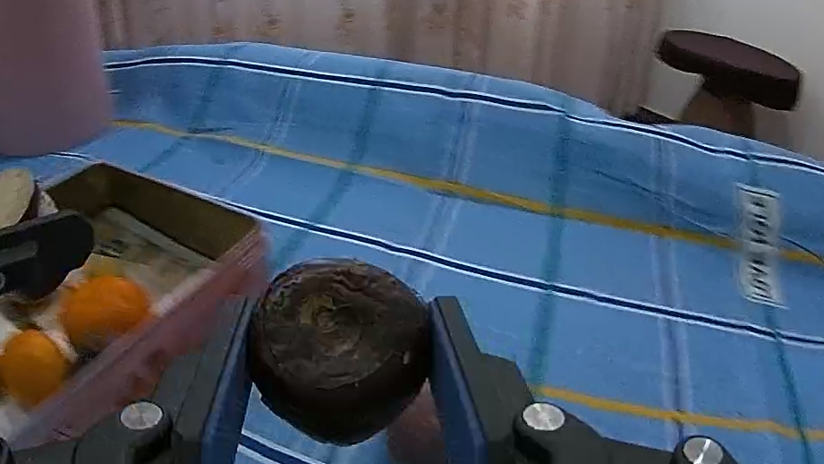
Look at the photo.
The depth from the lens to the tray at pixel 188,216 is 313 mm.
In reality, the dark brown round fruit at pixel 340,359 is 38 mm wide.
